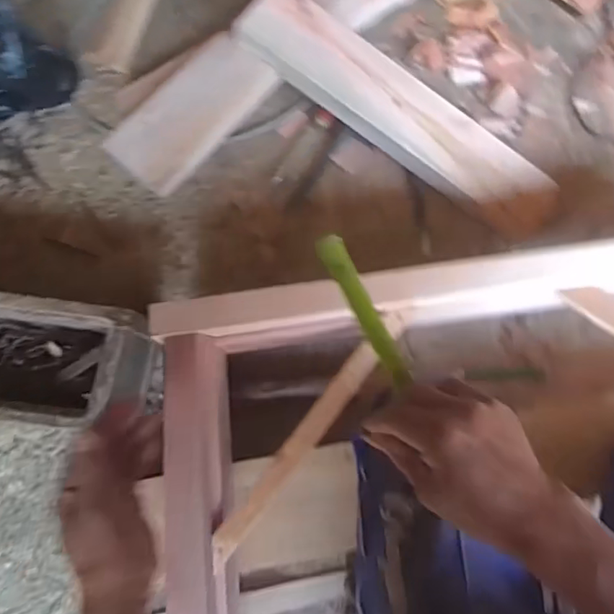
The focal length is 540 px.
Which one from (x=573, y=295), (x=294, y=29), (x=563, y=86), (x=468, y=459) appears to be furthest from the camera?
(x=563, y=86)

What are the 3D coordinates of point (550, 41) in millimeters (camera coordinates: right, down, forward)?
(451, -490, 880)

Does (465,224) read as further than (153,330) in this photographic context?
Yes

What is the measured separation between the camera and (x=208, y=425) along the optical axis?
0.65 meters

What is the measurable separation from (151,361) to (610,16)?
994 millimetres

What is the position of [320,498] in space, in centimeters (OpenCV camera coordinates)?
(2.5, 23.7, 74.4)

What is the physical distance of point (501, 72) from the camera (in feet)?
2.81

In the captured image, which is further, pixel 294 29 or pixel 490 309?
pixel 294 29

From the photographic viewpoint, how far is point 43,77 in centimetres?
89.5

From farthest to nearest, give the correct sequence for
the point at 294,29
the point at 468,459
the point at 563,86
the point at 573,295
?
1. the point at 563,86
2. the point at 294,29
3. the point at 573,295
4. the point at 468,459

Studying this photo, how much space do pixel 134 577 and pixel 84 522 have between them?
0.06 metres

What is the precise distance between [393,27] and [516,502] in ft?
2.72

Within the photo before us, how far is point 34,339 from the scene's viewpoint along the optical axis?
763 millimetres

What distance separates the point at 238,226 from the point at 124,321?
0.784 ft

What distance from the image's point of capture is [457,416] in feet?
1.21

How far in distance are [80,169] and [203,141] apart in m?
0.25

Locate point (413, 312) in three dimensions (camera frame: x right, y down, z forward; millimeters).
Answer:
(136, 1, 662)

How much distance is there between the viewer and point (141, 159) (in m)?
0.78

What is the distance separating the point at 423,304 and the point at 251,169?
378 mm

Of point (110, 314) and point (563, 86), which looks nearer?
point (110, 314)

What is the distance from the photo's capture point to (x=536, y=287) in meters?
0.66

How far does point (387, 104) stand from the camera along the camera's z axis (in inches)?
30.20

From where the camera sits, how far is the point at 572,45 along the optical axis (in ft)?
2.87
